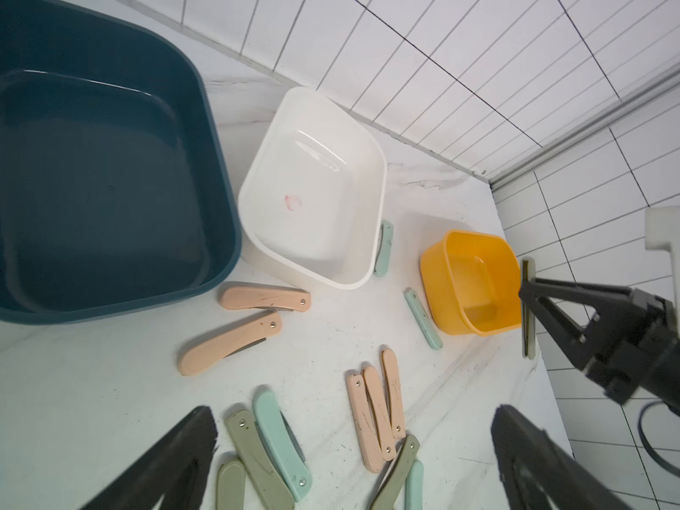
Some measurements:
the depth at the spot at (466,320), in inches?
approximately 16 in

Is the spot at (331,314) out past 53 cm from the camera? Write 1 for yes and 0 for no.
0

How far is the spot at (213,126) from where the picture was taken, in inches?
approximately 11 in

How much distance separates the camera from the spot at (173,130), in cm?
approximately 32 cm

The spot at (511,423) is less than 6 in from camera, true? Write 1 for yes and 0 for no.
1

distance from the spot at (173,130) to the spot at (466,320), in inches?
approximately 17 in

